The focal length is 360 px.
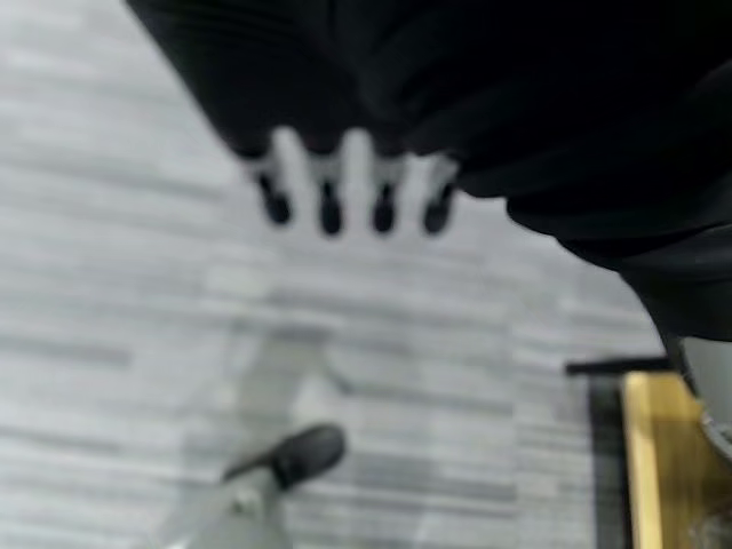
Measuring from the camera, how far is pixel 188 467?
54.9 centimetres

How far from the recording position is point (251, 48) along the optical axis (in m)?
0.08

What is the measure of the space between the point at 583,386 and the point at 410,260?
395 millimetres

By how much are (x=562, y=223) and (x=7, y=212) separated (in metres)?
0.89

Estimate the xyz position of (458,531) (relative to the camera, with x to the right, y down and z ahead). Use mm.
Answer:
(134, 378, 575)

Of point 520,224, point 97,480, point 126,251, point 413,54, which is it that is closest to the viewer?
point 413,54

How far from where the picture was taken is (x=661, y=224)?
0.337 ft

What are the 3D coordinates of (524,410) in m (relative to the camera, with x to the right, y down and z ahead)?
(0.266, 0.204, 0.635)

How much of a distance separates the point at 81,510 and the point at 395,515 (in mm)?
461

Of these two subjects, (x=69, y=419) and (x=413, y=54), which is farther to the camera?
(x=69, y=419)

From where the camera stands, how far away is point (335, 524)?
55.9 centimetres

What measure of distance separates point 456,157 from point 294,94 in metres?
0.06

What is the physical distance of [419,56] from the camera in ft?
0.30

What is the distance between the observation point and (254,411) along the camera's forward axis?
0.58 m

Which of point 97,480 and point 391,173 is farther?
point 97,480

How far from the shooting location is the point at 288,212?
0.16 meters

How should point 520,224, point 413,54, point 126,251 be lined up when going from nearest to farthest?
point 413,54 < point 520,224 < point 126,251

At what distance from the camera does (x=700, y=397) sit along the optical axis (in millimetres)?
201

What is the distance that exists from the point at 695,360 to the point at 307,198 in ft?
2.10

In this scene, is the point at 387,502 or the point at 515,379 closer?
the point at 387,502

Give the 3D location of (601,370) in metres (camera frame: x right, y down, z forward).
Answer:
(0.376, 0.124, 0.596)

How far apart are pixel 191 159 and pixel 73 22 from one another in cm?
46.0

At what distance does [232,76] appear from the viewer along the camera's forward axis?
0.09m
